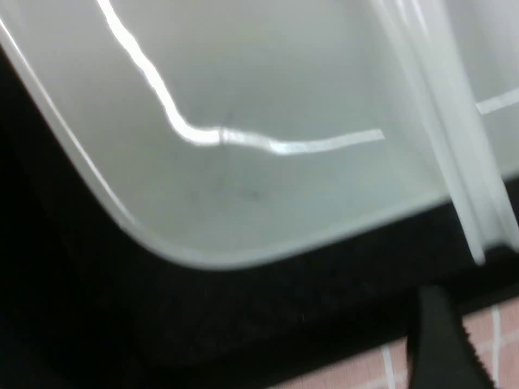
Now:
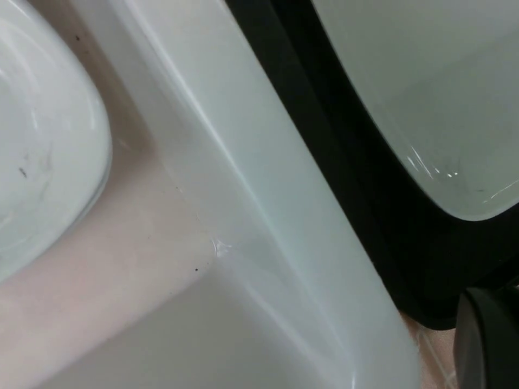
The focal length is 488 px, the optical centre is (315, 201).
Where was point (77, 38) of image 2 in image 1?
out of view
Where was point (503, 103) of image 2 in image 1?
[363, 19]
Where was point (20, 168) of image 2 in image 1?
out of view
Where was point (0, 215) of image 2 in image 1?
out of view
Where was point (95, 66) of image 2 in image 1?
out of view
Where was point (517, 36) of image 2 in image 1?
out of view
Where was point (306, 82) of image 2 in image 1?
out of view
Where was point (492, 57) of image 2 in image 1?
out of view
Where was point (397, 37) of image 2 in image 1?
out of view
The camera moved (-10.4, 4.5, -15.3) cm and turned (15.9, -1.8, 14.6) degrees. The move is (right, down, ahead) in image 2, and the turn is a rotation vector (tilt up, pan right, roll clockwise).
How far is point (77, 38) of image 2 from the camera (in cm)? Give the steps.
Match in image 1: out of view, so can't triangulate
Estimated depth ≈ 22.0 cm
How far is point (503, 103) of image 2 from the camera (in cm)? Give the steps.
Match in image 1: (363, 19)
Lens distortion: small
With the camera's turn undone = (363, 19) rotated by (-15.9, 1.8, -14.6) degrees = (347, 153)
Shift in x = 347 − 503 = -156 px
Pixels from centre = 347 − 315 = 32 px
Depth = (focal length × move right − pixels from centre × move ahead) ÷ shift = (488 × (-10.4) − 32 × (-15.3)) ÷ (-156) = (-5075.2 − (-489.6)) ÷ (-156) = -4585.6 ÷ (-156) = 29.4 cm
